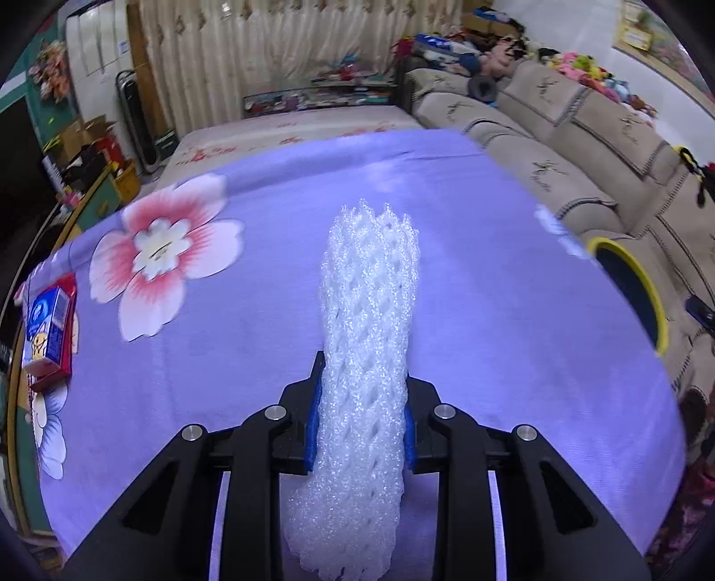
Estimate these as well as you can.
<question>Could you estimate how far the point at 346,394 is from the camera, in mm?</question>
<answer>96 millimeters</answer>
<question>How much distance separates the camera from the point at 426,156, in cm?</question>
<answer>27.3 centimeters</answer>
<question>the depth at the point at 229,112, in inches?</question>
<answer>73.6 inches</answer>
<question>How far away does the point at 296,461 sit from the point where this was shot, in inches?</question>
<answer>2.5 inches</answer>
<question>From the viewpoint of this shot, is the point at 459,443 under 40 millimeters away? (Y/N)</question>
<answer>N</answer>
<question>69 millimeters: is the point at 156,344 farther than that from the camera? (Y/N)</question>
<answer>Y</answer>
